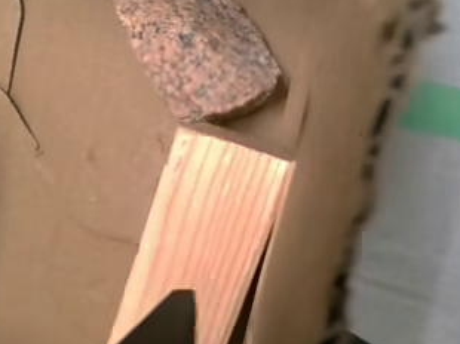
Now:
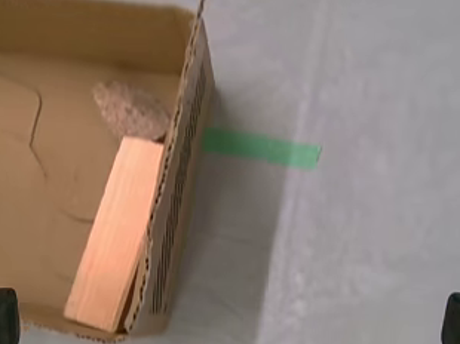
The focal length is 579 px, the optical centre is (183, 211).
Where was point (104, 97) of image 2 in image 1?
[136, 9]
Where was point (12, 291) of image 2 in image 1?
on the gripper
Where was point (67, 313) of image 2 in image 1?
out of view
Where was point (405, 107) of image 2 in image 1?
out of view
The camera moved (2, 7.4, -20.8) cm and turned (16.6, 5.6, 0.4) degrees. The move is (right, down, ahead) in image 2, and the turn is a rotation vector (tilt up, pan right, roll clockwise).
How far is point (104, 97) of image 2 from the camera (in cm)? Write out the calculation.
Same point in image 1: (136, 9)
Lens distortion: small
Without the rotation = (136, 9) rotated by (-16.6, -5.6, -0.4) degrees = (81, 184)
Parallax in y = 184 - 97 = 87 px
Pixels from centre = 184 - 211 = -27 px
Depth = (focal length × move down - pixels from centre × move ahead) / parallax = (579 × 7.4 - (-27) × (-20.8)) / 87 = (4284.6 - 561.6) / 87 = 3723 / 87 = 42.8 cm
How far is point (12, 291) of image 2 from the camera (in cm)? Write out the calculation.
Same point in image 1: it moves with the camera, so can't triangulate
Depth ≈ 10.7 cm
